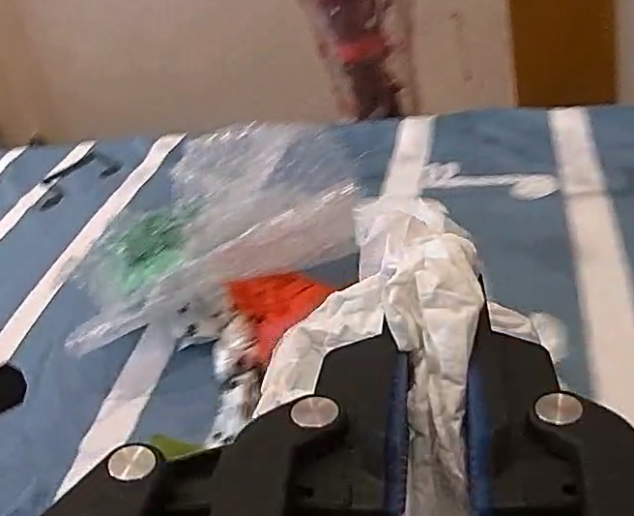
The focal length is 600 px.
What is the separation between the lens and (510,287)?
33.0cm

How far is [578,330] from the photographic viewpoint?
0.289 m

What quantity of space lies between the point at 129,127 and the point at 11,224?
2.030 feet

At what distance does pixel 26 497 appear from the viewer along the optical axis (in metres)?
0.282

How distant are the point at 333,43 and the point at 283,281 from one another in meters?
0.326

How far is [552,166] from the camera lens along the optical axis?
0.411 m

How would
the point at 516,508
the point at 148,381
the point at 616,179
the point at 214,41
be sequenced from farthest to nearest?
1. the point at 214,41
2. the point at 616,179
3. the point at 148,381
4. the point at 516,508

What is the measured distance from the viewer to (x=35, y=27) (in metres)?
1.035

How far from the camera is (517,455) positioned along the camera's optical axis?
75 mm

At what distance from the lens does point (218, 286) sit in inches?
13.21

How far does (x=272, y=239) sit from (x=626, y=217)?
0.223 metres

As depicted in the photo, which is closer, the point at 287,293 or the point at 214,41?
the point at 287,293

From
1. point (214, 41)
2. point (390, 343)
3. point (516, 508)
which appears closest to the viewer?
point (516, 508)

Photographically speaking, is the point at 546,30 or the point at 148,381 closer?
the point at 148,381

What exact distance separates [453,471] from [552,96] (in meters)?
0.856

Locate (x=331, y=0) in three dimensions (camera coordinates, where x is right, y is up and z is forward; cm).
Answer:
(0.8, 23.9, 52.4)

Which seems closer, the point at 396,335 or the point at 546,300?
the point at 396,335

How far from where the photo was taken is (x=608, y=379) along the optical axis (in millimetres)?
259

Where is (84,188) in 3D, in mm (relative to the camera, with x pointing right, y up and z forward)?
(-235, 60, 565)

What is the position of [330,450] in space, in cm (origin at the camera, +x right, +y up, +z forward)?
(0.1, -2.7, 8.0)

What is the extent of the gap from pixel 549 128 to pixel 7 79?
3.750 feet

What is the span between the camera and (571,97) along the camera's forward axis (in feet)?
2.719

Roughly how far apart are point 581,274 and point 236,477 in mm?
296
